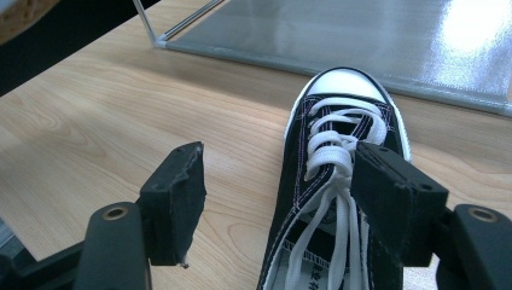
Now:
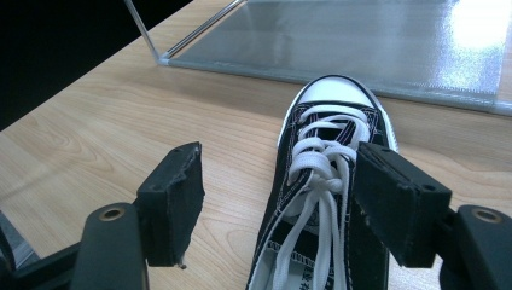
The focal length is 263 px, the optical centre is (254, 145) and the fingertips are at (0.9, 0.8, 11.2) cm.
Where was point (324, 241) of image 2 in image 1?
[341, 241]
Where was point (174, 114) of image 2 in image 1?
[171, 99]
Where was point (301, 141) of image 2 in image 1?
[317, 135]
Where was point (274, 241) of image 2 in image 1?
[289, 239]
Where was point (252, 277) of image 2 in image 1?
[267, 277]
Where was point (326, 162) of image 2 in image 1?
[348, 158]
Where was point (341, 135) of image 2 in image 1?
[356, 130]
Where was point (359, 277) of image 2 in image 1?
[380, 280]
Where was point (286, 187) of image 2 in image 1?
[303, 183]
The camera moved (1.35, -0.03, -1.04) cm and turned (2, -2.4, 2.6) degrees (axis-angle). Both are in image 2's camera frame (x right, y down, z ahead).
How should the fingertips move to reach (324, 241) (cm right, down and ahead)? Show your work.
Same point in image 1: (341, 241)
Lens distortion: small
With the camera's turn undone = (341, 241) rotated by (-2, 2.4, -2.6) degrees = (359, 249)
Parallax in x = 359 - 324 = 35 px
Pixels from centre = 359 - 254 = 105 px
Depth = (focal length × move right - pixels from centre × move ahead) / parallax = (263 × 1.35 - 105 × (-1.04)) / 35 = (355.05 - (-109.2)) / 35 = 464.25 / 35 = 13.3 cm
Right of the camera = (x - centre x) × depth / focal length = (324 - 254) × 13.3 / 263 = 3.5 cm
Down from the camera = (y - centre y) × depth / focal length = (241 - 145) × 13.3 / 263 = 4.9 cm
From the fingertips = (right, down, depth) - fingertips = (3.5, 4.9, 13.3) - (0.9, 0.8, 11.2) = (2.6, 4.1, 2.1) cm
Between the fingers? no
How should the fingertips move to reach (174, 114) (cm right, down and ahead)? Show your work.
Same point in image 1: (171, 99)
Lens distortion: small
With the camera's turn undone = (171, 99) rotated by (-2, 2.4, -2.6) degrees = (182, 112)
Parallax in x = 182 - 174 = 8 px, too small to triangulate
Depth ≈ 34.2 cm
Right of the camera = (x - centre x) × depth / focal length = (174 - 254) × 34.2 / 263 = -10.4 cm
Down from the camera = (y - centre y) × depth / focal length = (114 - 145) × 34.2 / 263 = -4.0 cm
From the fingertips = (right, down, depth) - fingertips = (-10.4, -4.0, 34.2) - (0.9, 0.8, 11.2) = (-11.3, -4.8, 23.0) cm
Between the fingers? no
